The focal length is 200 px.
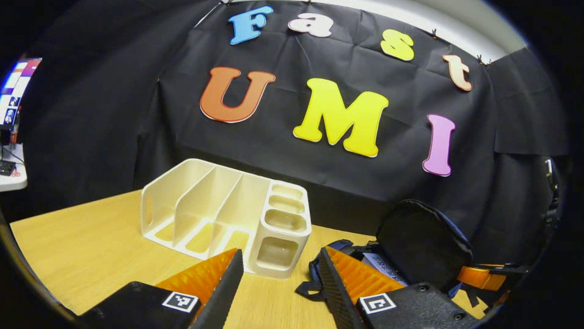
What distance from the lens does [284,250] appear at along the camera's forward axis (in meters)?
0.314

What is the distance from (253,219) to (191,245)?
0.207m

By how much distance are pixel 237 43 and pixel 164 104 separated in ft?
1.524

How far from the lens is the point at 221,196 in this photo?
493 millimetres

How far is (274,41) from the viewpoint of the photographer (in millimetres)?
715

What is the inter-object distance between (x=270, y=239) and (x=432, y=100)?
0.861m

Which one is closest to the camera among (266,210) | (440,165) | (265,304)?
(265,304)

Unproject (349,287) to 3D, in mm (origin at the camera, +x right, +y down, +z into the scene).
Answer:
(32, 76, 82)

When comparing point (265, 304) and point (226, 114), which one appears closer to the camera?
point (265, 304)

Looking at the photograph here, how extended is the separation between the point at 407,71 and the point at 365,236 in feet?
2.794

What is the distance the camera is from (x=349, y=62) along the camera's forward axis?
0.702 m

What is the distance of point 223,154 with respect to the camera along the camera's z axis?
711mm

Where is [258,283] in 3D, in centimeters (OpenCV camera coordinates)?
(-5.9, 24.5, 28.6)

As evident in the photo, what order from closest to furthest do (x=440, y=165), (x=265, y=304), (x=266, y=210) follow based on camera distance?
(x=265, y=304) < (x=266, y=210) < (x=440, y=165)

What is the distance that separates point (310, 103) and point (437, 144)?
1.845 ft

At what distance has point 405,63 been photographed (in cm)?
67.4

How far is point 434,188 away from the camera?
25.48 inches

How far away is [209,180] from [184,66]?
678 mm

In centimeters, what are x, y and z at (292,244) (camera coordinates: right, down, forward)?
(0.2, 15.9, 31.0)

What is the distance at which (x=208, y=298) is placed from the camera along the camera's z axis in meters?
0.066

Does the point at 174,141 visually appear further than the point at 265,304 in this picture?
Yes

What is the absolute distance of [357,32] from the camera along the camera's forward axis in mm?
691
